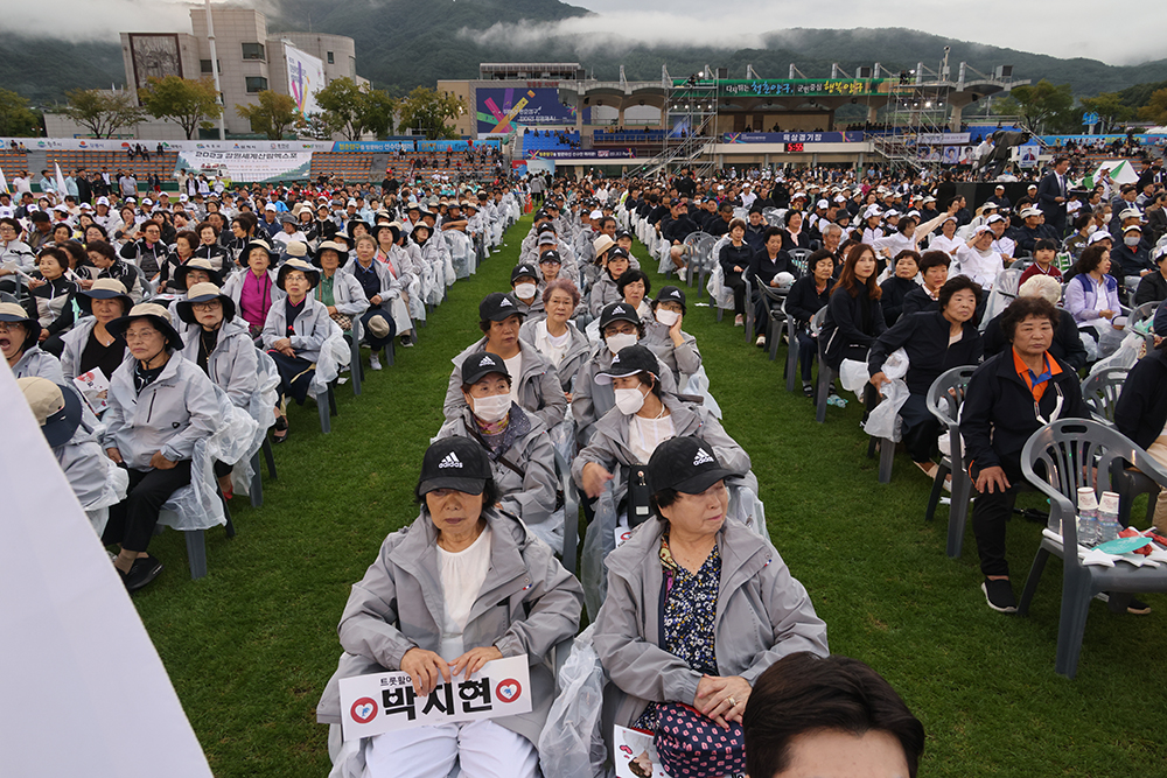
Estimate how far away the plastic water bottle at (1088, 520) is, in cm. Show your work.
Edge pixels: (1087, 487), (1087, 546)
True size: about 28.0 cm
Size in the image = 546 - 487 = 59 px
Focal length: about 700 px
Depth = focal length * true size / size in the image = 700 * 28.0 / 59 = 332.2 cm
